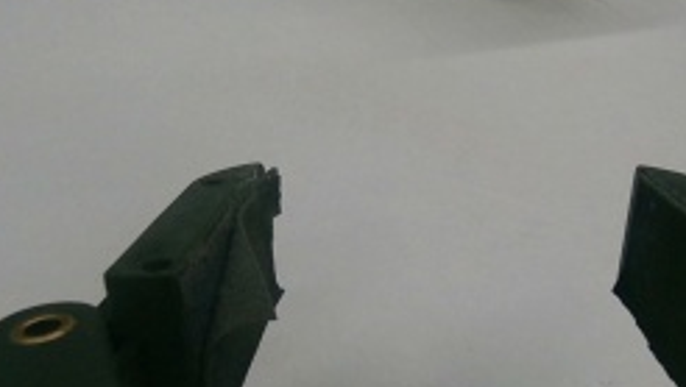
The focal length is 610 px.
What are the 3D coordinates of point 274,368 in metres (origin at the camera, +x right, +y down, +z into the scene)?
(-0.016, 0.043, 0.147)

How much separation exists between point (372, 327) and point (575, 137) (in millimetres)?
124

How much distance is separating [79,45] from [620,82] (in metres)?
0.22

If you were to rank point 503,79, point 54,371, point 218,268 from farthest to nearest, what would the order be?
point 503,79
point 218,268
point 54,371

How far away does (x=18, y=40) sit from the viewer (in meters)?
0.23

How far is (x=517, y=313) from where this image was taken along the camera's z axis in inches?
6.48

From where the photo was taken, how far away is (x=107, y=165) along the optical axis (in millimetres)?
192

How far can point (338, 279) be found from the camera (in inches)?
6.62

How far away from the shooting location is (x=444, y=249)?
0.18 meters

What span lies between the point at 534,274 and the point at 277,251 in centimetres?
7.6

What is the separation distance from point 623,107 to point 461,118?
0.250 ft

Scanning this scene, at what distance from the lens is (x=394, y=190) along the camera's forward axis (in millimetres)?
197

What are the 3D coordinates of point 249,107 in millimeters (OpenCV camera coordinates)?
(-32, -30, 220)

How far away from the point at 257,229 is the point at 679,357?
2.80 inches

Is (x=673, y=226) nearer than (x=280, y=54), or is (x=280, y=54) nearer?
(x=673, y=226)

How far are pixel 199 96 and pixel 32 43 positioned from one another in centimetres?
6.4

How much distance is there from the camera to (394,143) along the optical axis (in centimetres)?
21.4

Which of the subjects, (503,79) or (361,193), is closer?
(361,193)

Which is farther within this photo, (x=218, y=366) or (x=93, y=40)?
(x=93, y=40)

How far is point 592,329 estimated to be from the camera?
0.532 feet

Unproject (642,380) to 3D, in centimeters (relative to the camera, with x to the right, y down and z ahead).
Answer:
(8.1, 5.0, 15.1)

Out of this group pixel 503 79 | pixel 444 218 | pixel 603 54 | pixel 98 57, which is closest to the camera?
pixel 444 218

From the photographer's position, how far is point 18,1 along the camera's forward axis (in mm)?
253
